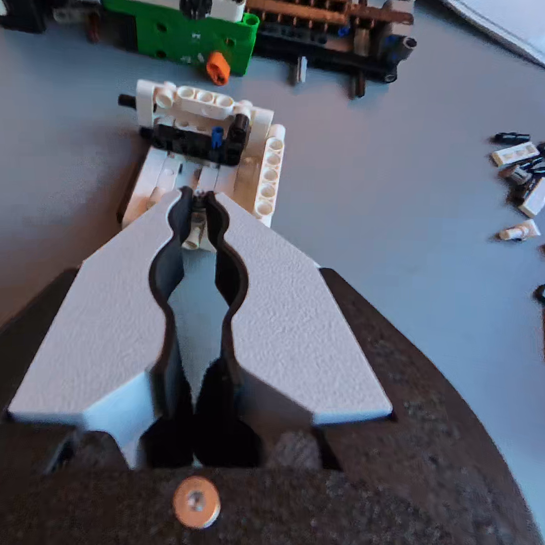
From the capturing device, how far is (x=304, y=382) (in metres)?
0.073

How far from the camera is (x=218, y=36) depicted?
0.168 meters

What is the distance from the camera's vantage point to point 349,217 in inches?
7.39

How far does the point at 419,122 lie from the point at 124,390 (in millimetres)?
207

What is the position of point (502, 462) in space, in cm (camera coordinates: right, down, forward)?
(3.3, 2.7, 6.8)

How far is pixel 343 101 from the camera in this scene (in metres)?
0.206

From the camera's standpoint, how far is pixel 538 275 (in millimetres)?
206

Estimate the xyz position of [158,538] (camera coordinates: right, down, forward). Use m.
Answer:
(-0.014, 0.032, 0.048)

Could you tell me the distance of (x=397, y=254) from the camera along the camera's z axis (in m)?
0.189

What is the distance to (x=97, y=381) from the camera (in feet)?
0.217

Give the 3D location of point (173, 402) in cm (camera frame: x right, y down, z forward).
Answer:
(-3.7, 4.5, 13.9)

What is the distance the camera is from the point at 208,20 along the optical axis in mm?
160

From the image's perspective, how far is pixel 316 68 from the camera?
0.207 meters
